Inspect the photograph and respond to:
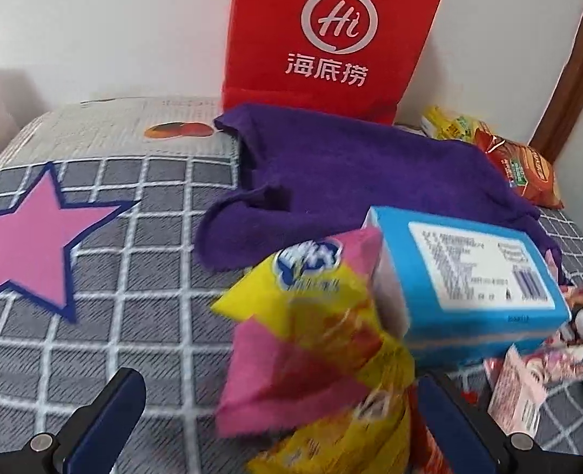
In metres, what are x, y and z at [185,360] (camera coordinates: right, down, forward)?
(-0.058, 0.066, 0.163)

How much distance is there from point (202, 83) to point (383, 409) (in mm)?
473

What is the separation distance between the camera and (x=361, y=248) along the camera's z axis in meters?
0.164

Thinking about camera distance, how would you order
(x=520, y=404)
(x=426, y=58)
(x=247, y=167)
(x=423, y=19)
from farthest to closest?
(x=426, y=58)
(x=423, y=19)
(x=247, y=167)
(x=520, y=404)

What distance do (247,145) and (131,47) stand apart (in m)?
0.273

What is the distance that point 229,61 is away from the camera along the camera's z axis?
333mm

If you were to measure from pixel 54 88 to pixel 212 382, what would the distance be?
49.4 centimetres

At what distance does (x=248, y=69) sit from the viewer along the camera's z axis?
13.53 inches

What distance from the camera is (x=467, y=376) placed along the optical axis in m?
0.182

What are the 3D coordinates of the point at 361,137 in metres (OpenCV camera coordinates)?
(0.083, -0.121, 0.380)

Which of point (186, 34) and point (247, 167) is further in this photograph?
point (186, 34)

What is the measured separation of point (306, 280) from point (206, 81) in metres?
0.411

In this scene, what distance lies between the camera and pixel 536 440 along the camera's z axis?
149 mm

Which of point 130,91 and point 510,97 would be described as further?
point 510,97

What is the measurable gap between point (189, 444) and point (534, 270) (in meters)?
0.250

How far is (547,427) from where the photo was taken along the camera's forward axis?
0.517 feet

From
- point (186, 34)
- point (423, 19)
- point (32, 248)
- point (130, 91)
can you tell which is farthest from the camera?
point (130, 91)

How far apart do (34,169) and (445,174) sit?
1.552 feet

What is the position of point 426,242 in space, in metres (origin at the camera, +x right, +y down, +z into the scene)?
(0.080, 0.002, 0.186)

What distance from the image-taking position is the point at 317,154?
354 mm

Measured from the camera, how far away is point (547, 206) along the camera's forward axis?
43.3cm

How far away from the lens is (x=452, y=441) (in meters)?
0.074

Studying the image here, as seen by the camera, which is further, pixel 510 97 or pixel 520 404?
pixel 510 97
